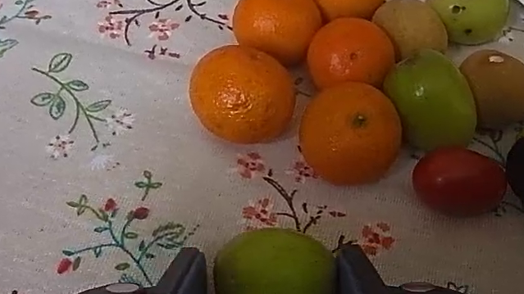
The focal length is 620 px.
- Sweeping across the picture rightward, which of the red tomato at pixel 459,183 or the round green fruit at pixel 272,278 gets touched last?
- The red tomato.
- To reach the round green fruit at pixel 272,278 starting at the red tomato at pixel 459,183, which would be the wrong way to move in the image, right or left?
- Right.
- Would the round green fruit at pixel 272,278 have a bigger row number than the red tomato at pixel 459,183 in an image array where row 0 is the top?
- Yes.
